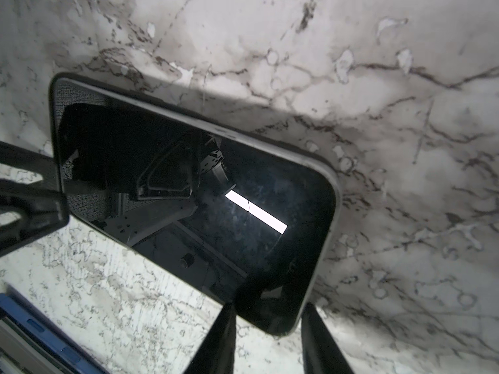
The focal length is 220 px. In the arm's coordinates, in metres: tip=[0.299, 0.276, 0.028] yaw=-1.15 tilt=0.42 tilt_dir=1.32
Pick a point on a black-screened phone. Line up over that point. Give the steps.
Black-screened phone: pixel (193, 191)
Going straight down, the gripper lands at: (270, 306)
Offset right in the image: about -0.037 m
Offset up in the image: about 0.048 m
Image right, in the arm's axes = (cos(yaw), sin(yaw)) = (cos(-1.15), sin(-1.15)) = (0.408, -0.913)
Image up, in the arm's axes = (-sin(yaw), cos(yaw)) = (0.913, 0.408)
Move = offset right * image right + offset up * image up = -0.037 * (0.408, -0.913) + 0.048 * (0.913, 0.408) = (0.029, 0.053) m
New position = tip + move = (0.299, 0.276) + (0.029, 0.053) = (0.328, 0.329) m
Distance to move = sqrt(0.029^2 + 0.053^2) = 0.060 m
Lined up to begin with (within 0.02 m)? 0.060 >= 0.02, so no
